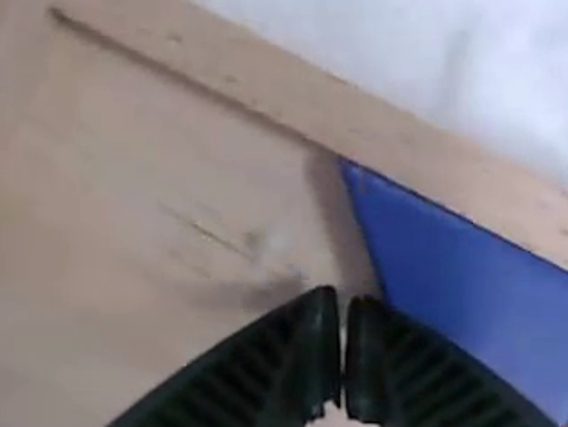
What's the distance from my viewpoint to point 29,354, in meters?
It's 0.131 m away.
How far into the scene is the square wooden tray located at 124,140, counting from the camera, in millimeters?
Roughly 122 mm.
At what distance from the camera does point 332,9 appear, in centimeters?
Its depth is about 11.6 cm.
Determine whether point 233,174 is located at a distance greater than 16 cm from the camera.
nope
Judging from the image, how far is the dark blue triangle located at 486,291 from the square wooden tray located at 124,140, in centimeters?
Estimated: 5.8 cm.
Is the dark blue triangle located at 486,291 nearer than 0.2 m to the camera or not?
yep
